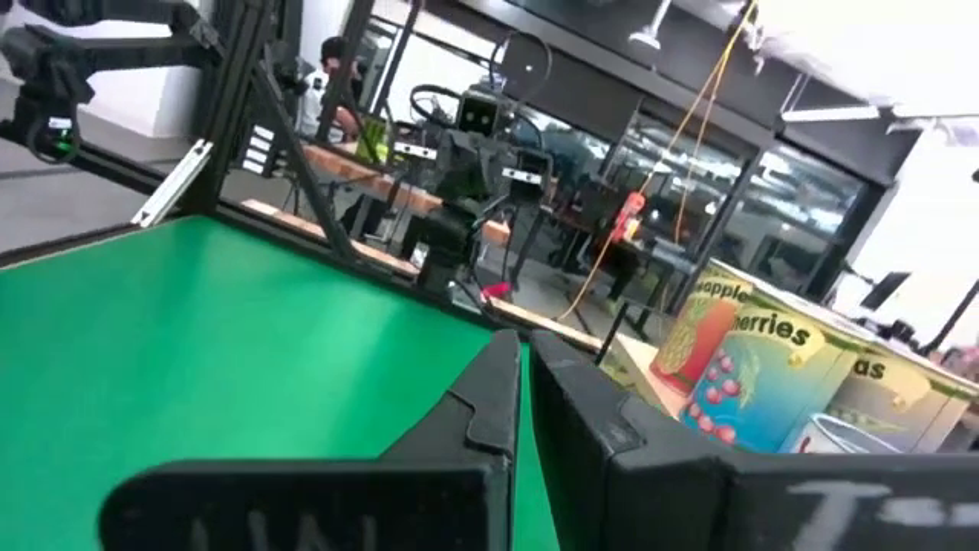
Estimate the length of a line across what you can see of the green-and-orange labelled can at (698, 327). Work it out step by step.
Physical size ≈ 9.9 cm
Endpoints: (665, 381), (735, 270)
Apparent size = √((735 - 665)² + (381 - 270)²) = 131 px
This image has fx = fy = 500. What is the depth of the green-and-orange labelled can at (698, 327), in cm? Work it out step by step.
Distance = focal length × physical size / apparent size = 500 × 9.9 / 131 = 37.8 cm
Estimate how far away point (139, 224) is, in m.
0.621
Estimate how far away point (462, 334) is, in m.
0.721
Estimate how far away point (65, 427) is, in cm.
31.6
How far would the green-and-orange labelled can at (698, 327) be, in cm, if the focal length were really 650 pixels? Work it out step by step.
Distance = focal length × physical size / apparent size = 650 × 9.9 / 131 = 49.1 cm
